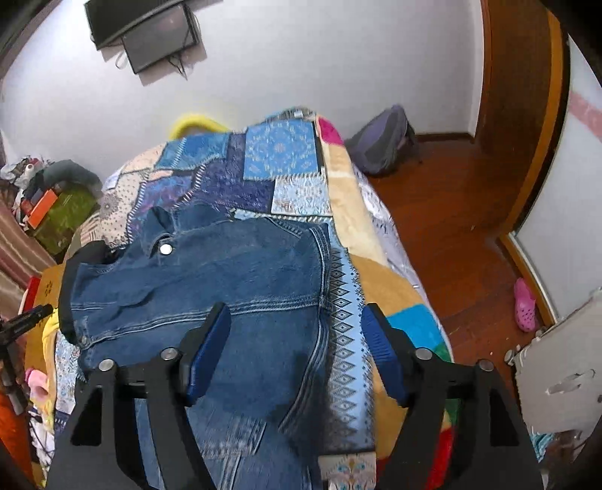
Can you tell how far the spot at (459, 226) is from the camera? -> 0.929 meters
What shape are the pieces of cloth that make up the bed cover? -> Many of the patches are squares or rectangles.
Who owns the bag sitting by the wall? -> I can't tell from the photo who owns the bag.
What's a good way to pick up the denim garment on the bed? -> Pinch a fold and lift gently
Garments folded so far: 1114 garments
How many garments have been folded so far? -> 1114 garments
